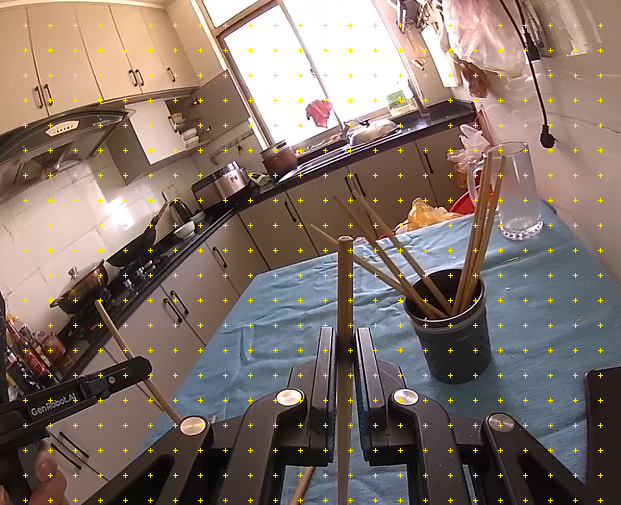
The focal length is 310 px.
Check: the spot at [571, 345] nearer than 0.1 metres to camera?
Nope
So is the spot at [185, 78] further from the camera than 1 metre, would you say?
Yep
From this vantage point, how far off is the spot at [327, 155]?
It's about 1.86 metres away.
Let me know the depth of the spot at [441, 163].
1.37 metres.
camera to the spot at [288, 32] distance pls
1.78 metres or so.
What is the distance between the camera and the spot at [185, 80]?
Estimated at 1.88 metres.
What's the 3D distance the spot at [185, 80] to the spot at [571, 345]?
Estimated: 2.44 metres.
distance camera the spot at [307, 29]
It's roughly 1.74 metres from the lens.
